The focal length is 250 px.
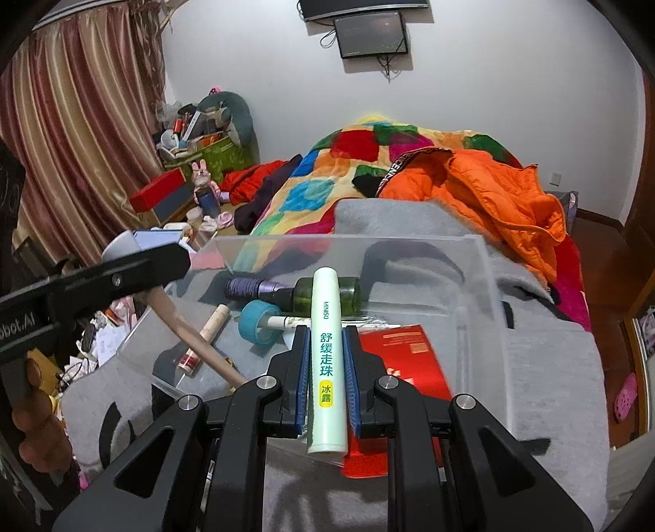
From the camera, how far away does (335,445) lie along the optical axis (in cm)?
7.8

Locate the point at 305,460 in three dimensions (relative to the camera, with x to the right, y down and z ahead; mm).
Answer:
(-12, 129, 137)

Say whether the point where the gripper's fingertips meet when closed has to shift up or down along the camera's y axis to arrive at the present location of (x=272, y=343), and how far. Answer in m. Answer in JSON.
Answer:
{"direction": "down", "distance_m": 0.029}

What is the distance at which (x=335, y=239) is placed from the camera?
0.667ft

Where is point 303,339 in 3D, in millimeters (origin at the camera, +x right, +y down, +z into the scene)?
(-8, 29, 107)

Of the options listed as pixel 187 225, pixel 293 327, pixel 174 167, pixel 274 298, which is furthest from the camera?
pixel 174 167

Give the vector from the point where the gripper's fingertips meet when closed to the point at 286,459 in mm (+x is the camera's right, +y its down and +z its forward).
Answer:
(-26, 94, 10)

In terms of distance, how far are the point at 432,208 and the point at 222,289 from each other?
31.7 centimetres

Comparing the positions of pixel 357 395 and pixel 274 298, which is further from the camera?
pixel 274 298

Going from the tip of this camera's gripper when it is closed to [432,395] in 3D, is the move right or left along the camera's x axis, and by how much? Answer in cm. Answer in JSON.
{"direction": "right", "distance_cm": 5.4}

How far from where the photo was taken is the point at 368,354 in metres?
0.097

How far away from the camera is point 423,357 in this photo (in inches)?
5.38

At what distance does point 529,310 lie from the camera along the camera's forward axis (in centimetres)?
20.1

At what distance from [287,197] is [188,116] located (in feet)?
5.169

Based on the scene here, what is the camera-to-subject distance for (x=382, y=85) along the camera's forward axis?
3.935ft

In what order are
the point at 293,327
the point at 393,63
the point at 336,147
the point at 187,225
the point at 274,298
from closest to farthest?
the point at 293,327
the point at 274,298
the point at 336,147
the point at 187,225
the point at 393,63

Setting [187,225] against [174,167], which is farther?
[174,167]

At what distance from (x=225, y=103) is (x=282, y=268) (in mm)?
1831

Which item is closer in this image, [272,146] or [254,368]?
[254,368]

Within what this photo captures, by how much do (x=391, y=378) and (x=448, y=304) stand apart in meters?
0.154

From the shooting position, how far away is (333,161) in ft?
2.274

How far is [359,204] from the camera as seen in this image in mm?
371

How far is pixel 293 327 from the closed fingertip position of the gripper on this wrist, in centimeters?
7.8

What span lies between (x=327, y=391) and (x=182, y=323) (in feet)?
0.269

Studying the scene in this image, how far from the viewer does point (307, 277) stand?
0.222 meters

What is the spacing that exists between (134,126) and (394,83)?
181.1 centimetres

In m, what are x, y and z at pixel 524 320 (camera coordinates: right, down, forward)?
(0.199, 0.048, 0.186)
